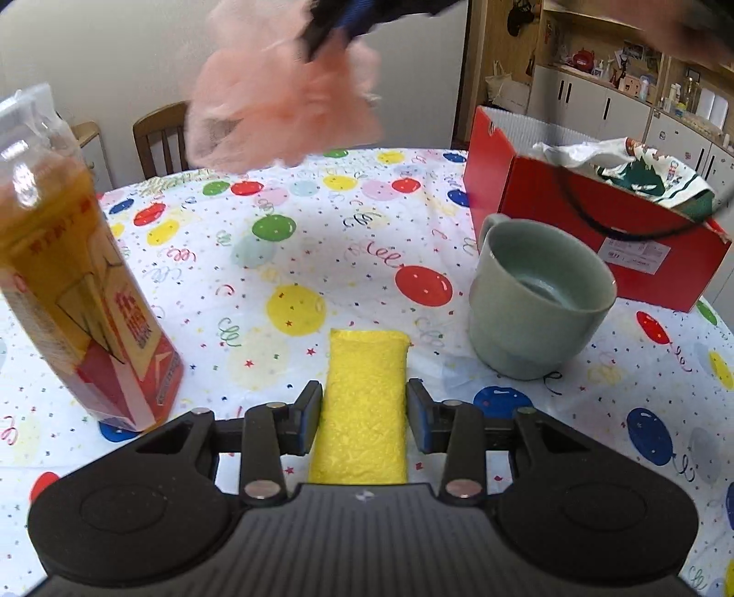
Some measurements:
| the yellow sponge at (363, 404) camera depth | 13 cm |
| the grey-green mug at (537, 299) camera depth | 15 cm |
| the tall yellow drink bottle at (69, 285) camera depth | 10 cm |
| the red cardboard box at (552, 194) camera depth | 22 cm |
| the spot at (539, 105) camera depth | 190 cm |
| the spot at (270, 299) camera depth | 25 cm |
